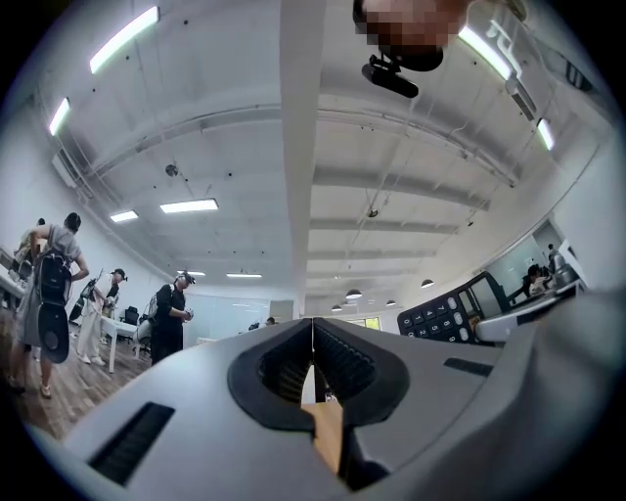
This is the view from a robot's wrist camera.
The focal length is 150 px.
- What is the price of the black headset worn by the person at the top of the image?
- The photo cannot tell.
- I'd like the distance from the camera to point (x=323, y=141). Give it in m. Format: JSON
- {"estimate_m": 2.15}
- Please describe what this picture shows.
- A fisheye view over a grey gripper with black jaws shows a large white room with a high ceiling and bright lights, where several people stand on the left and a person with a blurred face leans in at the top.
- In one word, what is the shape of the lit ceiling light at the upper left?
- Rectangular
